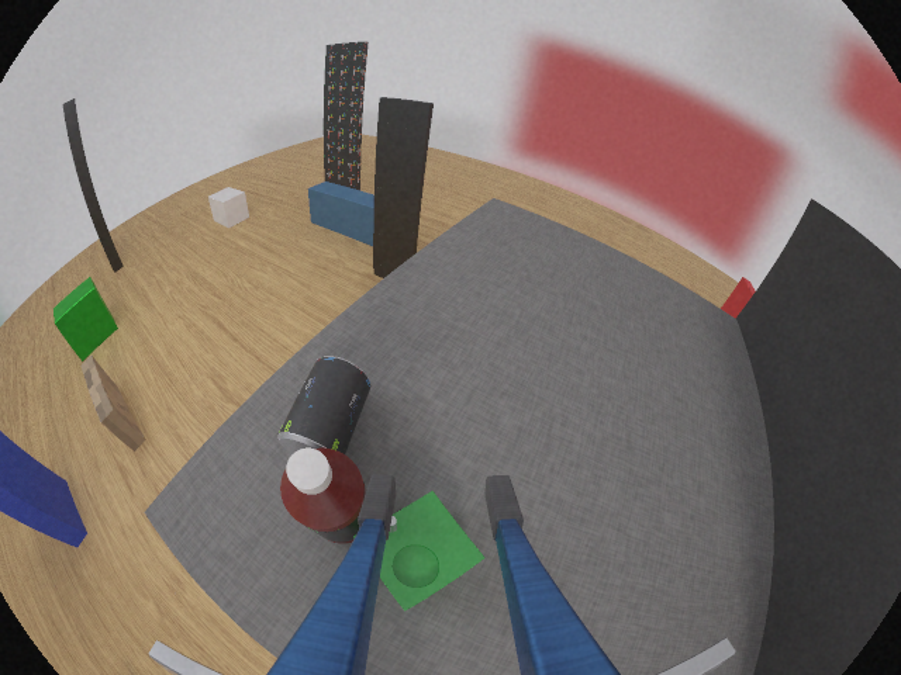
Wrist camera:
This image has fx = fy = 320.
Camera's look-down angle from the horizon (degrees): 46
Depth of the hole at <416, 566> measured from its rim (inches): 0.3
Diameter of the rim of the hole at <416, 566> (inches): 1.5
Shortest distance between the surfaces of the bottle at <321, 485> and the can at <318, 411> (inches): 0.4
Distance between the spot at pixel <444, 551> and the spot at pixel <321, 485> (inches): 4.5
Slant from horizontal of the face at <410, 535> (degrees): 0
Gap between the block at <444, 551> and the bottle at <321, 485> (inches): 0.3
